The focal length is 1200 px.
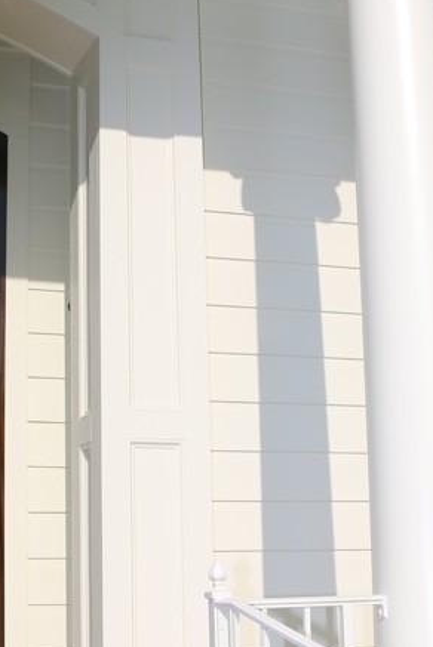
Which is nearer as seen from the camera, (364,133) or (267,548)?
(364,133)

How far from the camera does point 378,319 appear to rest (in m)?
2.89

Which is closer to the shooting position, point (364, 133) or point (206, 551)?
point (364, 133)

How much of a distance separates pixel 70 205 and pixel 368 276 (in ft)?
6.17

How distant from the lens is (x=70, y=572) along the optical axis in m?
4.30

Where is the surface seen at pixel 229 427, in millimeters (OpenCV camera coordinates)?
(43, 366, 4225)

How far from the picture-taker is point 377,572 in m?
2.82

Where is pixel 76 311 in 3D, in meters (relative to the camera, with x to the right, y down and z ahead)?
(-0.51, -0.04, 4.32)

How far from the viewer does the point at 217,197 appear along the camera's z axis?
4.38 meters

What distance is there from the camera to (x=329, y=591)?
4.29 metres

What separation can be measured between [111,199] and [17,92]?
915 millimetres

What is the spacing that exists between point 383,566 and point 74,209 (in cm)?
209

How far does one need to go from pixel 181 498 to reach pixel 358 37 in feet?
5.57

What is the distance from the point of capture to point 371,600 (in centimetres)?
284

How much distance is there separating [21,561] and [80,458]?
0.50 meters

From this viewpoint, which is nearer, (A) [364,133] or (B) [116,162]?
(A) [364,133]

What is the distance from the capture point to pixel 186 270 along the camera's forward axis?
4.16 metres

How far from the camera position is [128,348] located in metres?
4.03

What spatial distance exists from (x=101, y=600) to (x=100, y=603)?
0.07 feet

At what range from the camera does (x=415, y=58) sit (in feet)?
9.74

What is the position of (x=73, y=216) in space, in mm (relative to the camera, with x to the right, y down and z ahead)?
(-531, -395, 4410)
